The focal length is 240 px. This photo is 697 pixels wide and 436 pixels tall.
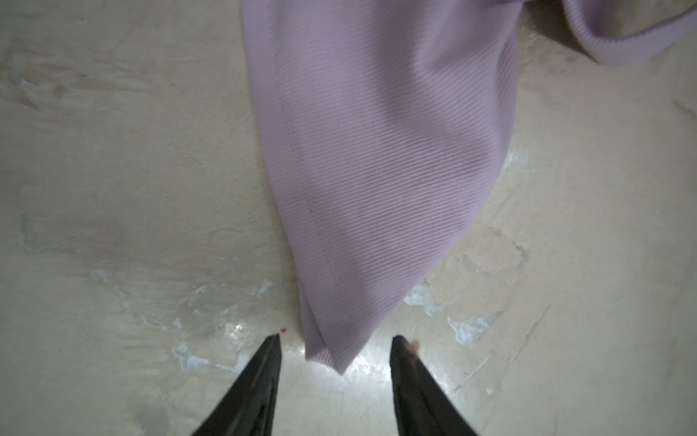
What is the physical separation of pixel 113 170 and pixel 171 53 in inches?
2.26

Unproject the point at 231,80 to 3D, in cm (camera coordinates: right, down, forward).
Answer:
(-4.9, -5.7, 11.5)

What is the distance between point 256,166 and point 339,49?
6.6 centimetres

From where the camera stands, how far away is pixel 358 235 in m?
0.12

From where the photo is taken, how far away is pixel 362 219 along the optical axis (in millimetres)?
116

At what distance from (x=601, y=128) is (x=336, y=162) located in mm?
146

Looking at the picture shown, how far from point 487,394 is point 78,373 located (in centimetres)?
20.4

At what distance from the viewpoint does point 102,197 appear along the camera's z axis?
0.368 ft

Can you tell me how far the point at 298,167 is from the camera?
117mm

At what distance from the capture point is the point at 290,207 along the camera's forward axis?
118mm

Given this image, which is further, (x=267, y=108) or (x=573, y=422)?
(x=573, y=422)

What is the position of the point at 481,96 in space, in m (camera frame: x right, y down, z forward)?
(0.059, -0.044, 0.099)

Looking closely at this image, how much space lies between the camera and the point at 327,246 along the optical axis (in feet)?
0.38

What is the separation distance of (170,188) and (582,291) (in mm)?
221

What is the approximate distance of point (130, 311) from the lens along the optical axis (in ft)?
0.38

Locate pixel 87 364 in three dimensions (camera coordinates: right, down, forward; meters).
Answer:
(-0.116, 0.067, 0.114)

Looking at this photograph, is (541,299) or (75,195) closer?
(75,195)

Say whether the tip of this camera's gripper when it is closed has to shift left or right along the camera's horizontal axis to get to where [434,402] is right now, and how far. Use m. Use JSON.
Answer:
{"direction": "right", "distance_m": 0.026}

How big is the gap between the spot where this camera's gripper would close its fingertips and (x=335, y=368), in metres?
0.03

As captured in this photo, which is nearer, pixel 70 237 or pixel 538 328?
pixel 70 237

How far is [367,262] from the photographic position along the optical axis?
0.11m

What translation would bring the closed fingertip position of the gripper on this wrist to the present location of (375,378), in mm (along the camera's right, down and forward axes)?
(21, 30, 32)

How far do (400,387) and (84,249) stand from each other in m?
0.15

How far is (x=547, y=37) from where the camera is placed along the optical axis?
5.03 inches

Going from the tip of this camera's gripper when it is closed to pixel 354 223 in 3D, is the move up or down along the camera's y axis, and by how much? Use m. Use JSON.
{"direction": "up", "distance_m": 0.046}
